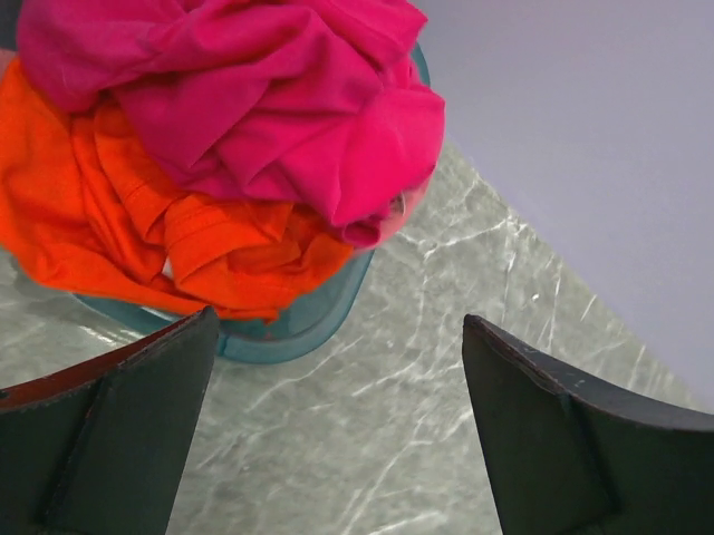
<question>distance left right from fingers to the cloth located at [293, 100] in cm?</question>
<answer>2.6 to the left</answer>
<question>how far do the fingers have to go forward to get to the cloth located at [293, 100]
Report lengths in cm. Just the number.</question>
<answer>11.9</answer>
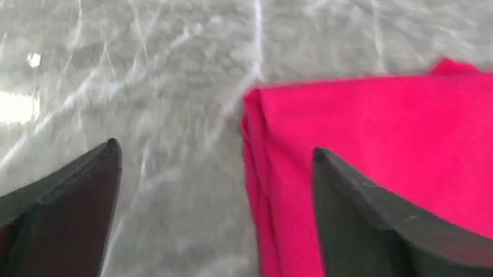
<question>distance left right from fingers to the fabric located at [441, 136] in cm?</question>
<answer>16.2 to the right</answer>
<question>how far do the fingers have to go forward to get to the fabric located at [441, 136]
Report lengths in cm. Just the number.</question>
<answer>11.8</answer>
